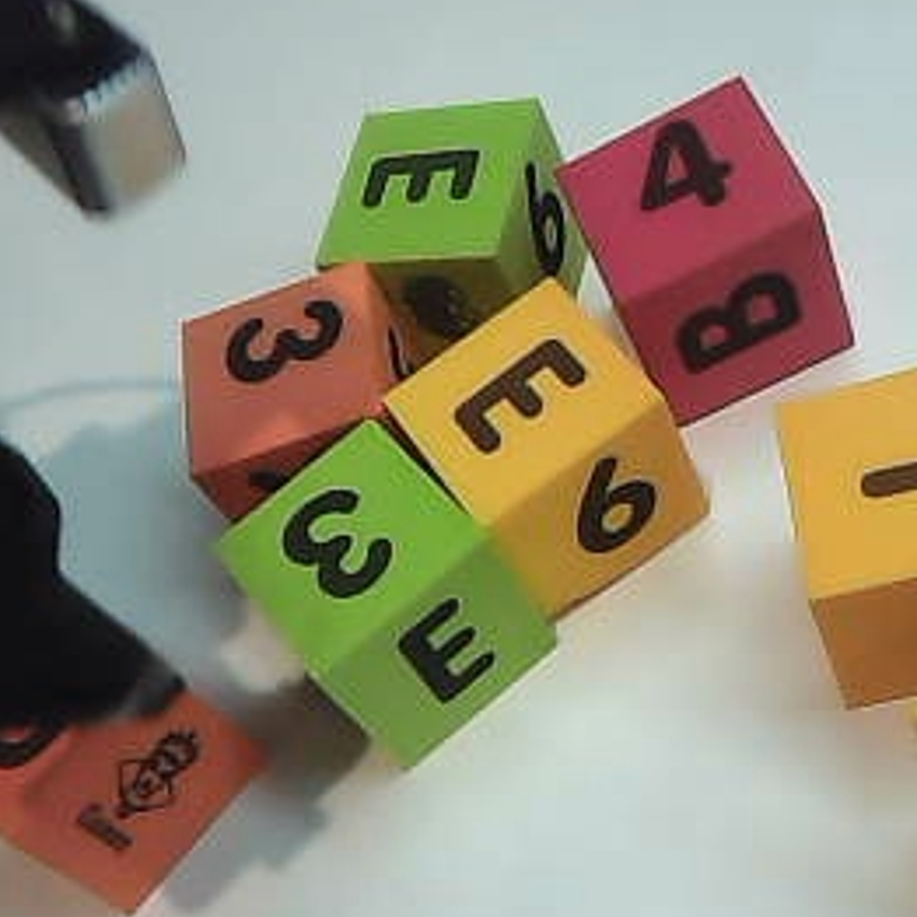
Prompt: In the real world, how wide is the green block at <383, 586>? In millimeters, please.
Response: 48 millimetres.

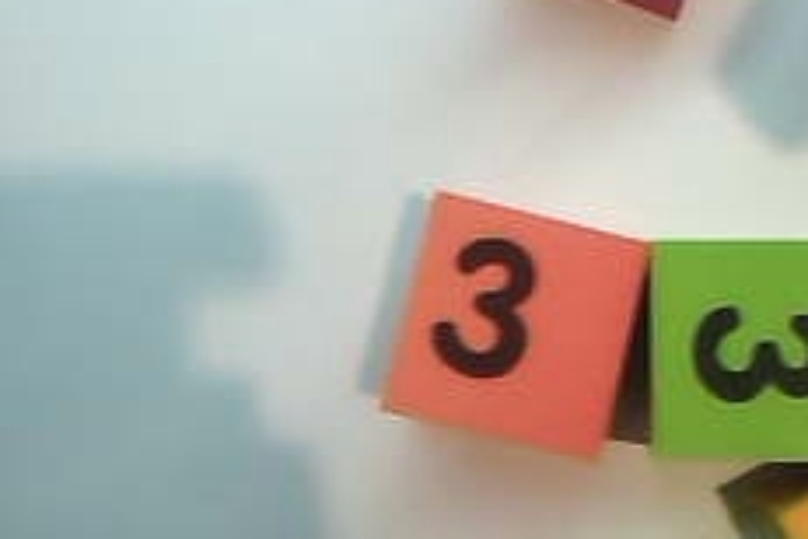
Prompt: In the real world, how wide is the red-orange block at <526, 302>? In millimeters, please.
Response: 50 millimetres.

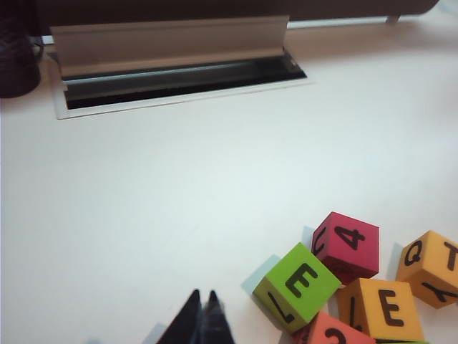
Prompt: In the real world, how wide is the pink block at <346, 241>? In millimeters, please.
Response: 66 millimetres.

